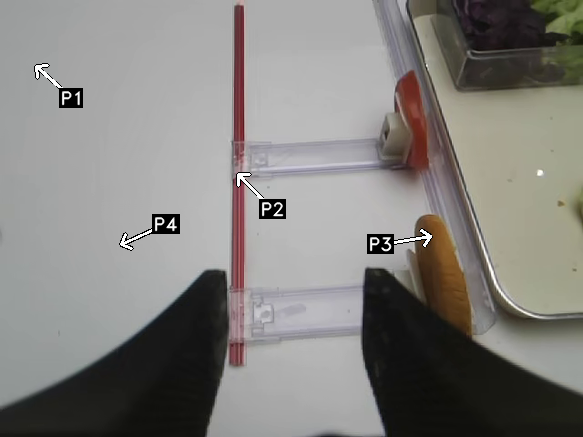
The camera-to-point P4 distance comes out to 36.2 cm.
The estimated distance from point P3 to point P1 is 44.1 cm.
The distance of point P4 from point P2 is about 11.2 cm.
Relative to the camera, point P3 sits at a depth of 26.4 cm.
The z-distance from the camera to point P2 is 39.6 cm.
